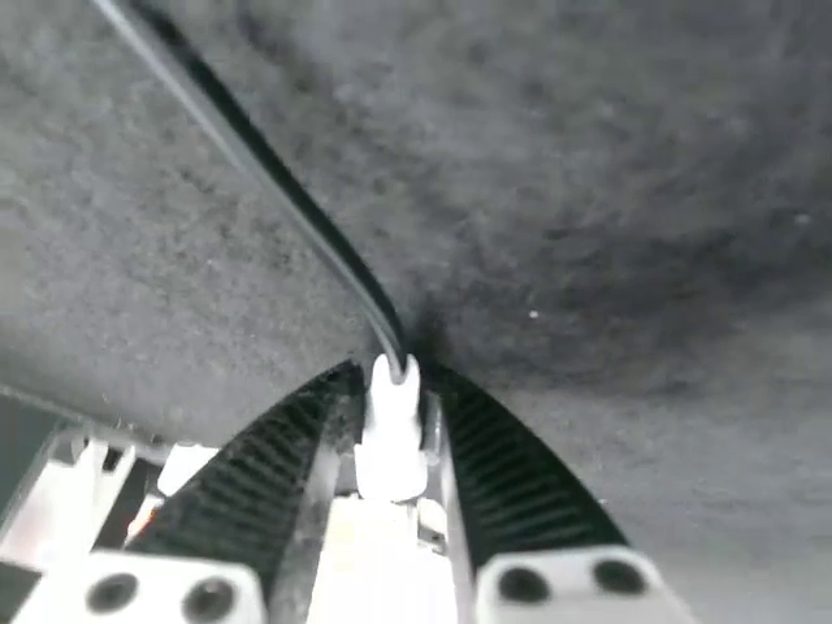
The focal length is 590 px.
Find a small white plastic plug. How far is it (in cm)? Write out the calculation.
Position in the image: (391, 436)
Edge pixels: (363, 428), (420, 428)
Apparent size = 420 - 363 = 57 px
Real size: about 1.2 cm
Depth = focal length * real size / apparent size = 590 * 1.2 / 57 = 12.4 cm
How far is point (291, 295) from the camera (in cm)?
11.3
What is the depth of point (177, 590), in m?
0.074
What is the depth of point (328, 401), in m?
0.115
